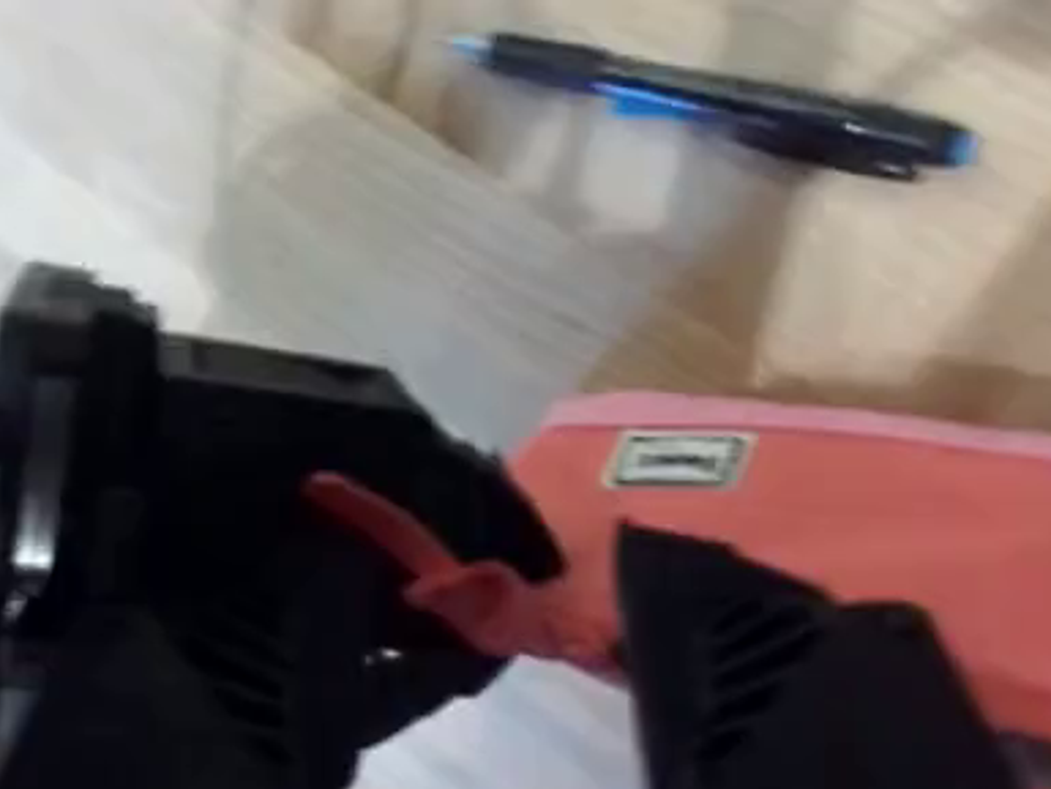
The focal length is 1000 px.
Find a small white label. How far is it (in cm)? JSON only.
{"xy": [689, 460], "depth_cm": 25.8}
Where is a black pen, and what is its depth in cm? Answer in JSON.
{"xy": [847, 135], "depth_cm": 24.3}
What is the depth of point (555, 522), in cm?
26.0
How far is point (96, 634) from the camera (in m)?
0.145
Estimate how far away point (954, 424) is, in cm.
23.9
